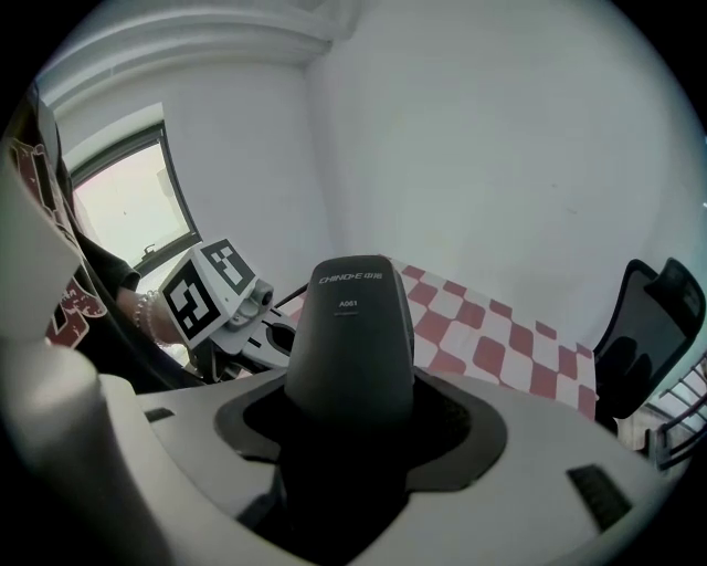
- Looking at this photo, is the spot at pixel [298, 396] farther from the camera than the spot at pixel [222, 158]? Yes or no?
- no
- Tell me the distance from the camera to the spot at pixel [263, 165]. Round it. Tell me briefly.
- 93 cm.
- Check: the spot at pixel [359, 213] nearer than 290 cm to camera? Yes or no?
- yes
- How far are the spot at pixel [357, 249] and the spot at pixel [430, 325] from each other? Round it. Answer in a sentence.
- It's about 125 cm.
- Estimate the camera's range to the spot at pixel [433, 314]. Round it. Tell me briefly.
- 38 cm.
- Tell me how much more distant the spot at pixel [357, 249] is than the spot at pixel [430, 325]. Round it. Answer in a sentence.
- The spot at pixel [357, 249] sits 117 cm further back.
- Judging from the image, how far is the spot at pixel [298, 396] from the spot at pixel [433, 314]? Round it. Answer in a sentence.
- My estimate is 38 cm.
